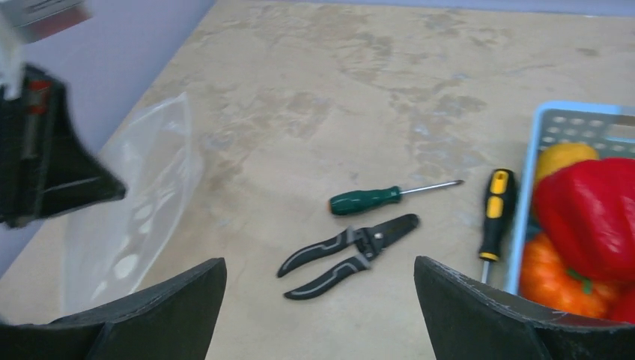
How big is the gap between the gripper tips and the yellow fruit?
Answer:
Looks like 0.295 m.
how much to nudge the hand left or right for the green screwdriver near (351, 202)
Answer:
I'd say 0.038 m to the right.
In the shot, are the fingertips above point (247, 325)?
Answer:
Yes.
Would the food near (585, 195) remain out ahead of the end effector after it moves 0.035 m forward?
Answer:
Yes.
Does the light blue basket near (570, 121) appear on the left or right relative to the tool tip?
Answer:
Right.
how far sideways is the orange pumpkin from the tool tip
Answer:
It's 0.193 m to the right.
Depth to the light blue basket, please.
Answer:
Its depth is about 0.311 m.
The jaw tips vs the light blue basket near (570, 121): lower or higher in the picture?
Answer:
In the picture, the jaw tips appear lower than the light blue basket near (570, 121).
